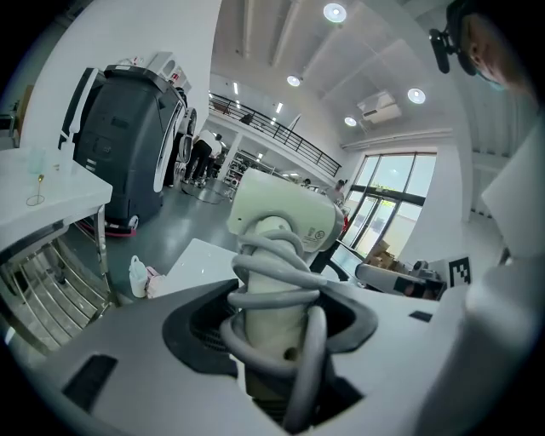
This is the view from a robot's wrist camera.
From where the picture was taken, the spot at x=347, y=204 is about 5.34 metres away.
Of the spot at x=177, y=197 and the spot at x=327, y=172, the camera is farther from the spot at x=327, y=172.
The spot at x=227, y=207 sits 2.42 metres from the camera.
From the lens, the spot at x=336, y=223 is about 0.12 metres away.
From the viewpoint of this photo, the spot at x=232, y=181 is 5.00 metres away.
